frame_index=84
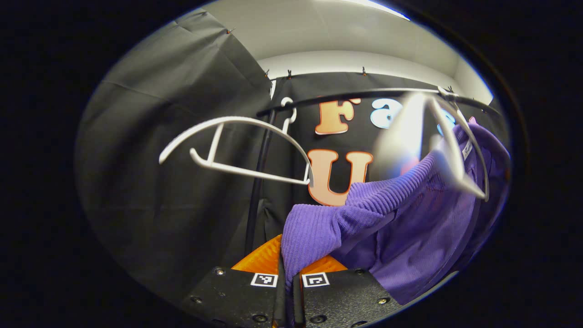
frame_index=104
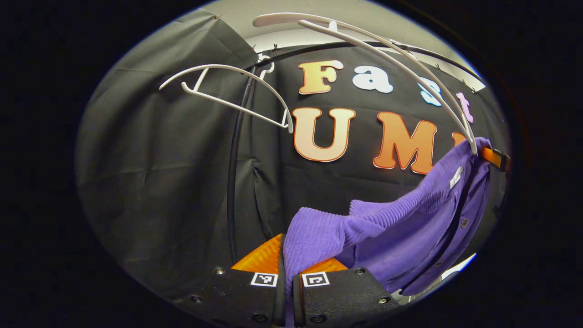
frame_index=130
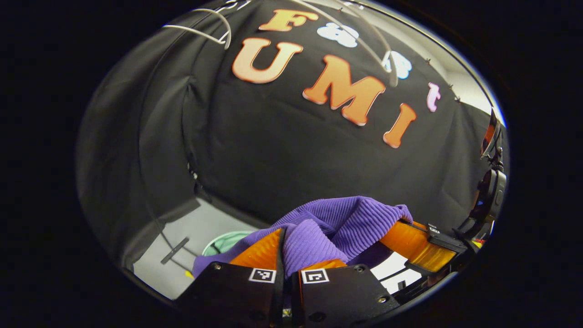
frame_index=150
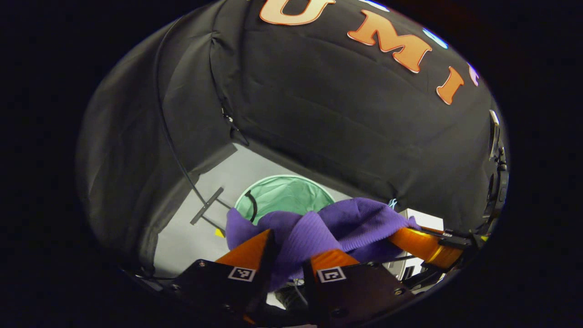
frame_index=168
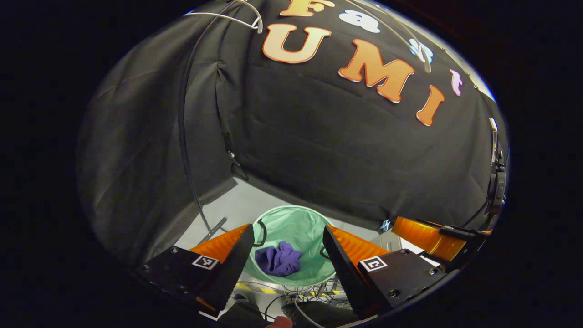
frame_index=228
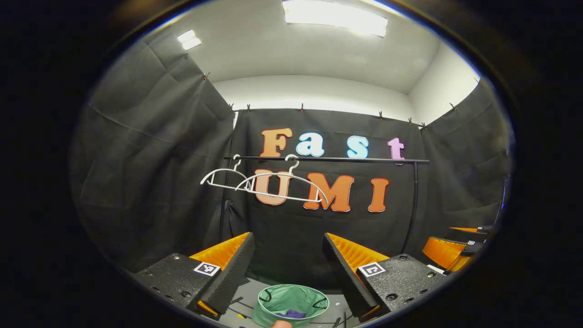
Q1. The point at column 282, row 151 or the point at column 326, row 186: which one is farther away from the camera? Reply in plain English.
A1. Of the point at column 282, row 151 and the point at column 326, row 186, the one farther from the camera is the point at column 282, row 151.

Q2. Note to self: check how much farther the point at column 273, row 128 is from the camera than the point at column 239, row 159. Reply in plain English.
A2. From the camera, the point at column 273, row 128 is more distant than the point at column 239, row 159 by 550 mm.

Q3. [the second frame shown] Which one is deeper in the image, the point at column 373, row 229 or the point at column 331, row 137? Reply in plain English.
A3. Of the point at column 331, row 137 and the point at column 373, row 229, the more distant from the viewpoint is the point at column 331, row 137.

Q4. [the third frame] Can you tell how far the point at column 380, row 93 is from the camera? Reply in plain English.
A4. The camera is separated from the point at column 380, row 93 by 512 mm.

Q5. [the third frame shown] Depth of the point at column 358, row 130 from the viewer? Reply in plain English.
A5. The camera sees the point at column 358, row 130 at a depth of 621 mm.

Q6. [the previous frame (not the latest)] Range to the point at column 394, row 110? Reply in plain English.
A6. The camera is separated from the point at column 394, row 110 by 530 mm.

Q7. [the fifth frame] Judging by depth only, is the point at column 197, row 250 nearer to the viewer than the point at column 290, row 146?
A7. yes

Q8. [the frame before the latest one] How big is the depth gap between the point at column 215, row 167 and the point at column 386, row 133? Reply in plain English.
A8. The front-to-back separation from the point at column 386, row 133 back to the point at column 215, row 167 is 287 mm.

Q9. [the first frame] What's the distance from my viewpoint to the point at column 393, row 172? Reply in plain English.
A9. Measured from the camera, the point at column 393, row 172 is 536 mm away.

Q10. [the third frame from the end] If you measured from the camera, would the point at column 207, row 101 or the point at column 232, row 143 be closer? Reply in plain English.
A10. Of the point at column 207, row 101 and the point at column 232, row 143, nearest the camera position is the point at column 207, row 101.

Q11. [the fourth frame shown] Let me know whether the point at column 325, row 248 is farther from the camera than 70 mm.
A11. yes

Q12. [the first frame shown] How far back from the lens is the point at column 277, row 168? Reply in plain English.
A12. Relative to the camera, the point at column 277, row 168 sits at a depth of 808 mm.

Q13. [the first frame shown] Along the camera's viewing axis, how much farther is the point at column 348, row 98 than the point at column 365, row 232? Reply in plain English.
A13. The front-to-back separation from the point at column 365, row 232 back to the point at column 348, row 98 is 97 mm.

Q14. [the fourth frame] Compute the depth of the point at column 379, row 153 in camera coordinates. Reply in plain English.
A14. The point at column 379, row 153 lies at roughly 689 mm from the camera.

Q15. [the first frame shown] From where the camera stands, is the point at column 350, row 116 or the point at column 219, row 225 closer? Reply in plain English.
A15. Of the point at column 350, row 116 and the point at column 219, row 225, the shallower in depth is the point at column 219, row 225.

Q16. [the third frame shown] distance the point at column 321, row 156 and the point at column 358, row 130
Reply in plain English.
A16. The vector from the point at column 321, row 156 to the point at column 358, row 130 has a length of 230 mm.

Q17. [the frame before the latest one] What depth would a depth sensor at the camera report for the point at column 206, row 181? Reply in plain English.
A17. The estimated depth of the point at column 206, row 181 from the camera is 865 mm.

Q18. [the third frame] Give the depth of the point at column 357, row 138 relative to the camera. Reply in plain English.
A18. The photo places the point at column 357, row 138 at a depth of 638 mm.

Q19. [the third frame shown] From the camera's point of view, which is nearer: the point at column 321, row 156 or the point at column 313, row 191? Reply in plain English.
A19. Looking at the point at column 321, row 156 and the point at column 313, row 191, what sits nearer the lens is the point at column 321, row 156.

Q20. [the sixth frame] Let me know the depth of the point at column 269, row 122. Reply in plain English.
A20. From the look of it, the point at column 269, row 122 is 1299 mm from the camera.

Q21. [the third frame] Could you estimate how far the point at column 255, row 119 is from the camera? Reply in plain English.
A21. The distance between the lens and the point at column 255, row 119 is 639 mm.

